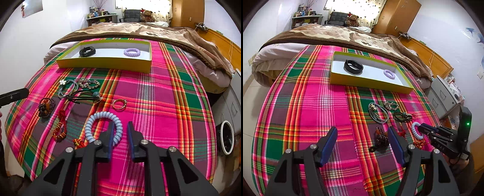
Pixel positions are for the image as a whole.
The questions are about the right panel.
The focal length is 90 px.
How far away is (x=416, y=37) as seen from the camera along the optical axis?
131.2 centimetres

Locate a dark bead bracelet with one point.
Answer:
(381, 138)

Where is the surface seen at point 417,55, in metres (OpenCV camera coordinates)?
(0.950, -0.836, 1.233)

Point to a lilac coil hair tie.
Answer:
(389, 73)

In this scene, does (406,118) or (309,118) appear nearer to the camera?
(309,118)

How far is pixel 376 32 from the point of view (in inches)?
71.07

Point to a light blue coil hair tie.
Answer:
(415, 130)

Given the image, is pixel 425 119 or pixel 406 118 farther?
pixel 425 119

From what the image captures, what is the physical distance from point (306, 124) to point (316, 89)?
8.9 centimetres

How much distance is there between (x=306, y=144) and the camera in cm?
11.6

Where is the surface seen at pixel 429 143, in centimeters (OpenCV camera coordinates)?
(19.4, 11.6, 19.8)

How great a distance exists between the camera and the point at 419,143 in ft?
0.584

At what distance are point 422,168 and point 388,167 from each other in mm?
106

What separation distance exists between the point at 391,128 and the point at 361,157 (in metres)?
0.074

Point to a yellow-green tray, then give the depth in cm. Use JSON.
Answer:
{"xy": [368, 83], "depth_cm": 23.6}

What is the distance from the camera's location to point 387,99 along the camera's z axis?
0.250 m

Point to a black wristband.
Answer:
(353, 66)

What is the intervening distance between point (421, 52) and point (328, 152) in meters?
1.855

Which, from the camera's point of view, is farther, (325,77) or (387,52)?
(387,52)

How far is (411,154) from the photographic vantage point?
2.51 inches

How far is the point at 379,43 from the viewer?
1102 mm

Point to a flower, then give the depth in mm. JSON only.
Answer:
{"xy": [377, 113], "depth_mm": 207}

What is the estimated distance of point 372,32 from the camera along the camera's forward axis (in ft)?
6.539
